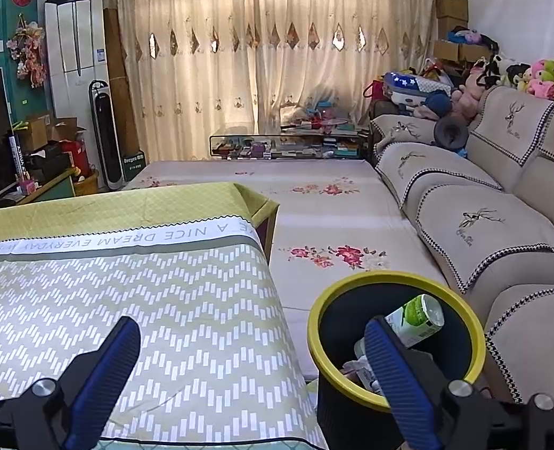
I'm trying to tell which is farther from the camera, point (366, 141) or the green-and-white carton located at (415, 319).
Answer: point (366, 141)
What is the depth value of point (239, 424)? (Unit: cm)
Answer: 22.0
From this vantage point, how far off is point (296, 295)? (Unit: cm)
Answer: 112.0
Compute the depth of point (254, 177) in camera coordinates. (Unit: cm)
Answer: 220.2
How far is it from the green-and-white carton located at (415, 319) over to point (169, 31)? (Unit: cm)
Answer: 295.6
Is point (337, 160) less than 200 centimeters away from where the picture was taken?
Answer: No.
